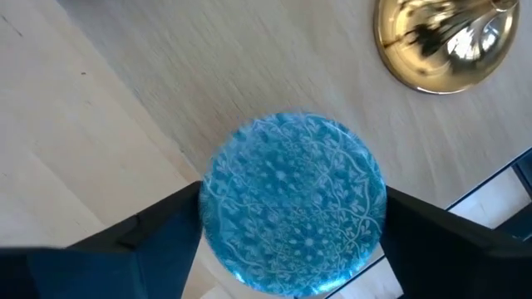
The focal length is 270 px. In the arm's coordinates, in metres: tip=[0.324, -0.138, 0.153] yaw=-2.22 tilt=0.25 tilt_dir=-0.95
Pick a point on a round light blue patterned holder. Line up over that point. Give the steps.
Round light blue patterned holder: pixel (293, 195)
Going straight down, the gripper lands at: (291, 194)
Error right in the picture ≈ -0.003 m
Error up in the picture ≈ 0.008 m
Picture right, in the arm's axes = (cos(yaw), sin(yaw)) = (cos(-2.22), sin(-2.22)) = (-0.605, -0.797)
Picture up, in the arm's axes = (-sin(yaw), cos(yaw)) = (0.797, -0.605)
Move = error right × picture right + error up × picture up = -0.003 × (-0.605, -0.797) + 0.008 × (0.797, -0.605) = (0.008, -0.002) m
Goal = tip + move = (0.324, -0.138) + (0.008, -0.002) = (0.332, -0.140) m
Length of the move = √(0.008² + (-0.002)²) = 0.008 m
Already lined up (within 0.02 m)? 0.008 < 0.02, so yes
